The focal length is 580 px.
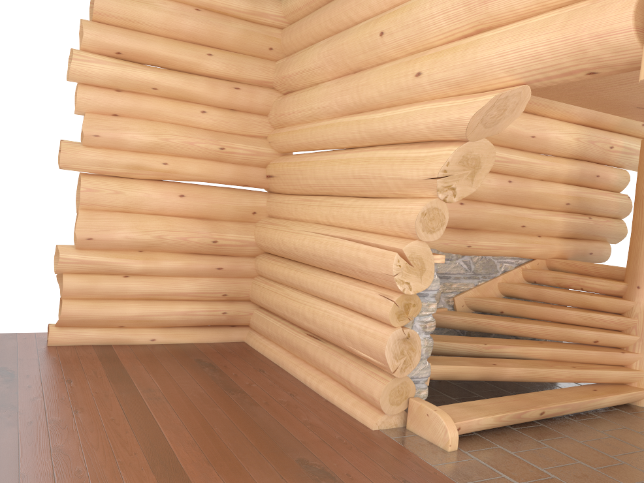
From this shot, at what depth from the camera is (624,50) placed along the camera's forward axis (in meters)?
3.14

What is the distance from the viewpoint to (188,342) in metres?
7.17

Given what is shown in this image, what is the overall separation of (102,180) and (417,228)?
3.86 m

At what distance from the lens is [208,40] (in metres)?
6.91

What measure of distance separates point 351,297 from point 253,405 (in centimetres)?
131

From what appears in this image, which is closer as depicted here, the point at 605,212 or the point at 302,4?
the point at 302,4

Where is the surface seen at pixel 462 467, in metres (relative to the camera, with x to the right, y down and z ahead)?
(1.04, 1.68, 4.29)

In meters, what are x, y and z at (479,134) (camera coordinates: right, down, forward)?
(1.15, -0.78, 4.26)

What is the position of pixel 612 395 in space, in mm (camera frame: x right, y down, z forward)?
(2950, 1566, 5884)

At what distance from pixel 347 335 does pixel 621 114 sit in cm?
357

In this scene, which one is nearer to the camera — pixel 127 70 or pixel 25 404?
pixel 25 404

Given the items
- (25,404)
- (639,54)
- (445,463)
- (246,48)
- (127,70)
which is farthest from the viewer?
(246,48)

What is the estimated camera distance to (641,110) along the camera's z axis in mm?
5614

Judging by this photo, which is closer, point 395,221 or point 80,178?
point 395,221

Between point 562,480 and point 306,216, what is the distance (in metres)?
3.60

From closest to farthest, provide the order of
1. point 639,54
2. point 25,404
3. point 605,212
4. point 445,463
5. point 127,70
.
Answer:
point 639,54
point 445,463
point 25,404
point 127,70
point 605,212

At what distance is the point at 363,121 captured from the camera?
5.40 metres

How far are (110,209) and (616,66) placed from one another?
5.39 metres

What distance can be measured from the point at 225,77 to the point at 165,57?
756mm

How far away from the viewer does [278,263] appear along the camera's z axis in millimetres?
6941

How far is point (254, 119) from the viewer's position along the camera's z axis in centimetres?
731

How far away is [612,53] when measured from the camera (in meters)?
3.20

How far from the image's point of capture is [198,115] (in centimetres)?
697
